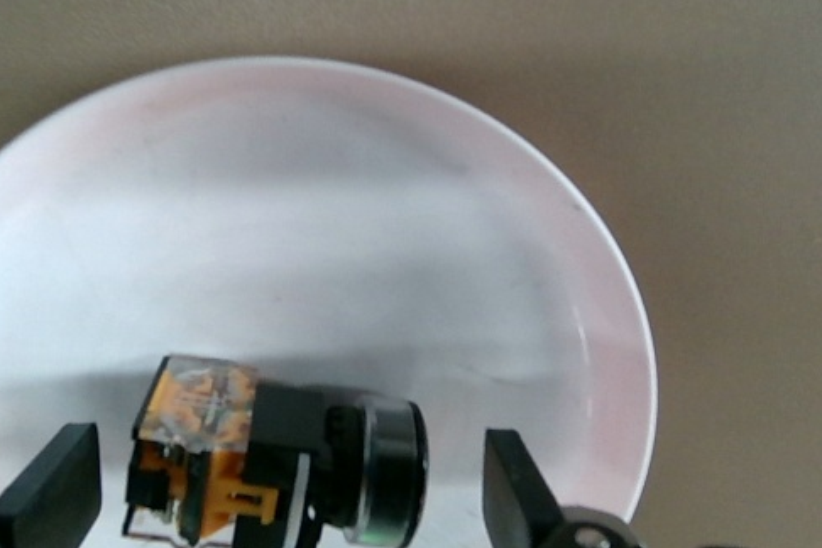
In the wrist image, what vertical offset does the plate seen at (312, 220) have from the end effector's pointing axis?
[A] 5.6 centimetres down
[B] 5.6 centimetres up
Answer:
[B] 5.6 centimetres up
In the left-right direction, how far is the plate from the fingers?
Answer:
0.4 centimetres right
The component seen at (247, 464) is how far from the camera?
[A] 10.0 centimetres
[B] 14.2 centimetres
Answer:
[B] 14.2 centimetres
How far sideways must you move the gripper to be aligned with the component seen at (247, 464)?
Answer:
1.0 centimetres left
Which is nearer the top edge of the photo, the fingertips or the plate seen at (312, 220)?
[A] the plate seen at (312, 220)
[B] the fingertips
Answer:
[A] the plate seen at (312, 220)
